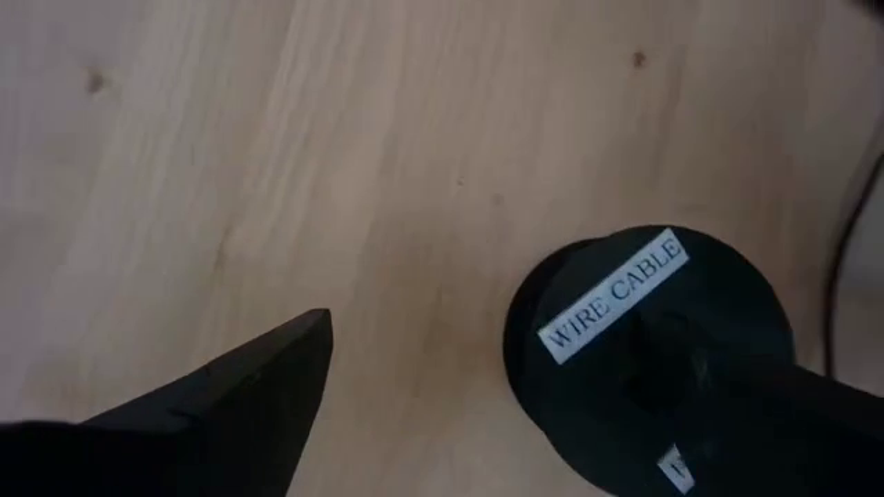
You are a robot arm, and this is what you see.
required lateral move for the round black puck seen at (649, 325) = right
